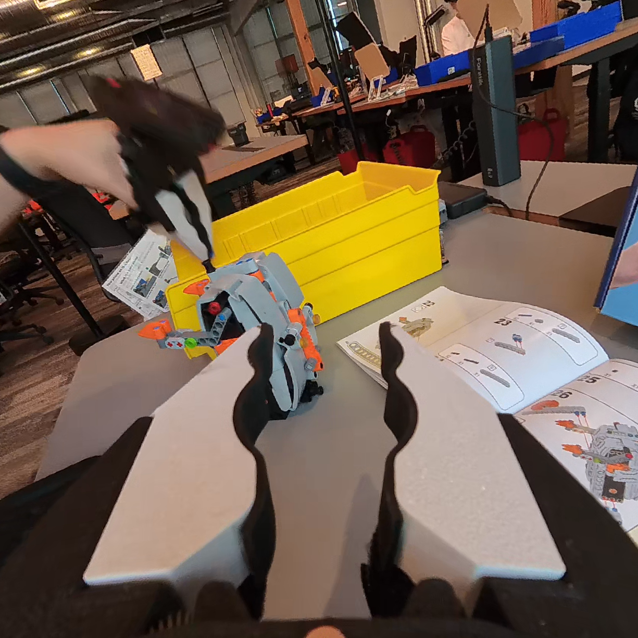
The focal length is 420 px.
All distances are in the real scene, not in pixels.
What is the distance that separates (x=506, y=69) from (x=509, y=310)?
425 millimetres

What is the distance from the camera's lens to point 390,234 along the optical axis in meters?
0.426

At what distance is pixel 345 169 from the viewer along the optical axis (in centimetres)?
459.3

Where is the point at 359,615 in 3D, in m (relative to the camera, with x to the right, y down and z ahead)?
(0.019, 0.138, 0.181)

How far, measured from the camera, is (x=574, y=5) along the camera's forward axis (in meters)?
2.274

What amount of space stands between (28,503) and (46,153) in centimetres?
33.6

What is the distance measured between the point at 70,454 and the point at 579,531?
0.430m

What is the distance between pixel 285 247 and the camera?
397 millimetres

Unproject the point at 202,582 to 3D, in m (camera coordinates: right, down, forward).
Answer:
(-0.018, 0.041, 0.062)

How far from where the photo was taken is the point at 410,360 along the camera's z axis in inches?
4.37

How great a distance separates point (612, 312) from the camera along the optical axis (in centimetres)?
27.1

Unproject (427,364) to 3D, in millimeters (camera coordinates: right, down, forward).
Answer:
(29, 13, 109)

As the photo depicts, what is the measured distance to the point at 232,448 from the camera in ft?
0.271

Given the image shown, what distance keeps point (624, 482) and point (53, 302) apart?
4.881m

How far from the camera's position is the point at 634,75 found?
2121 millimetres

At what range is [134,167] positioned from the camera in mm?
427
